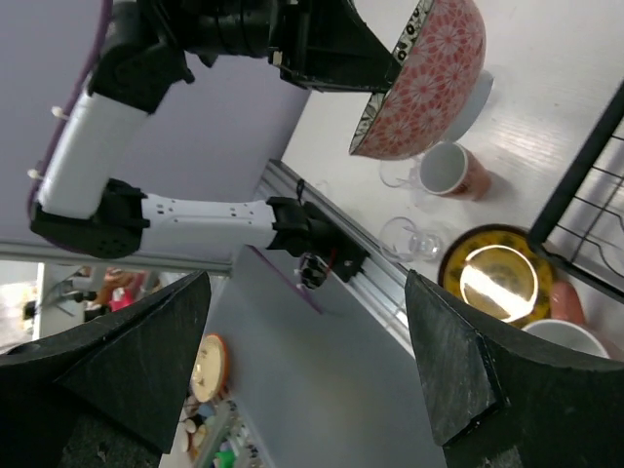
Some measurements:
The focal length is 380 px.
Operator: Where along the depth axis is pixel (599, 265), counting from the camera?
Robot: ~15.7 in
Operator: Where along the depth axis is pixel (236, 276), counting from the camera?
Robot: ~37.6 in
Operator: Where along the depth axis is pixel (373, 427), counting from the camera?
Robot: ~23.3 in
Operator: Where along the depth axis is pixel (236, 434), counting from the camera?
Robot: ~34.0 in
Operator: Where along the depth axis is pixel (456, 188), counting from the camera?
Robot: ~18.2 in
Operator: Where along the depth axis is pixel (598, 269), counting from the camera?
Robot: ~15.7 in
